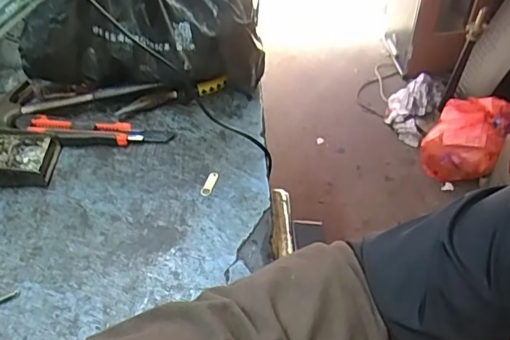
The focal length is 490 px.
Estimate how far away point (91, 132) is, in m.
0.57
